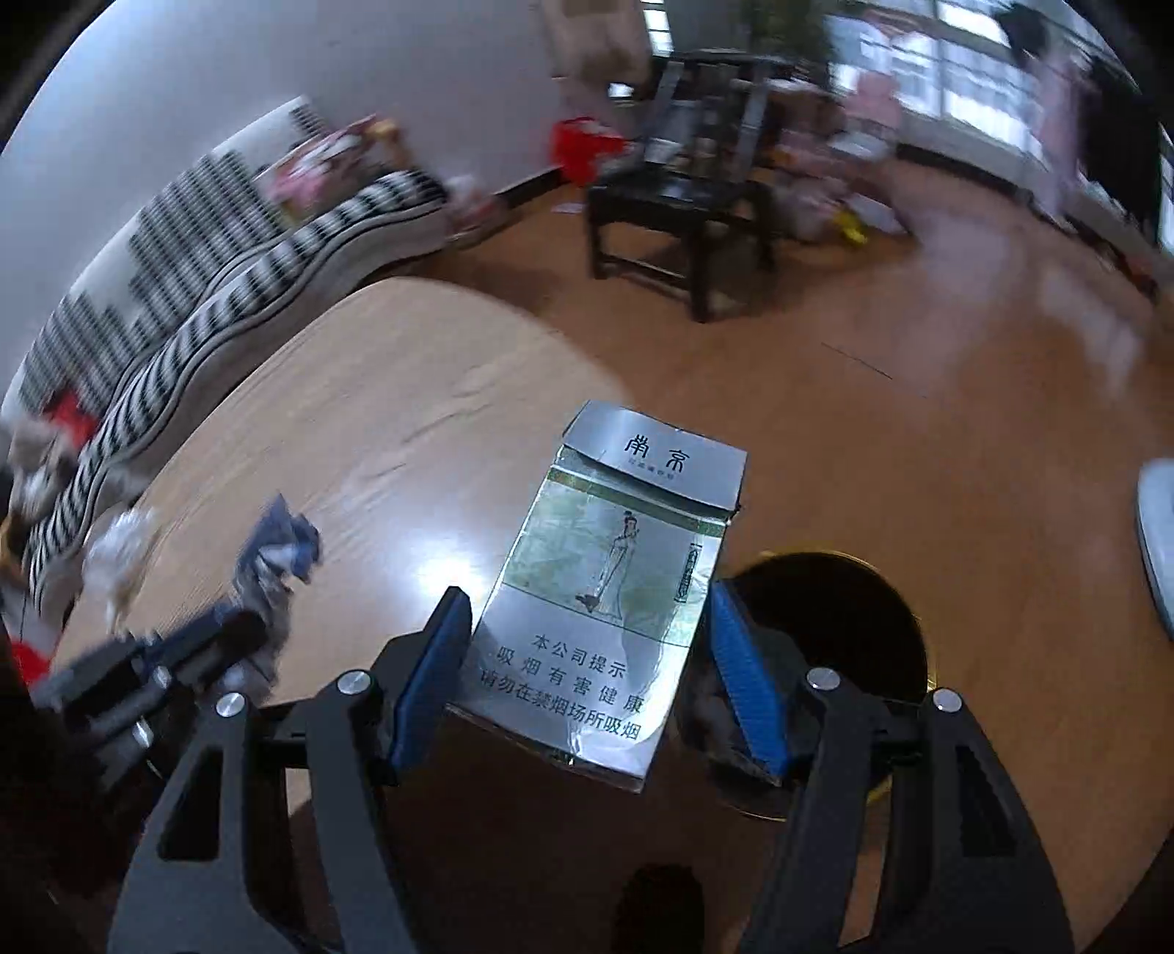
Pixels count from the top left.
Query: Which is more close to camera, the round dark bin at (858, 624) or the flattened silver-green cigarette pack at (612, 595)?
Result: The flattened silver-green cigarette pack.
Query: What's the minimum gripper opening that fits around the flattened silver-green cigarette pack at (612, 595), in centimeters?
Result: 5.6 centimeters.
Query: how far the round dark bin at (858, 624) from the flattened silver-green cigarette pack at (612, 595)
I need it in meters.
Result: 0.391 meters.
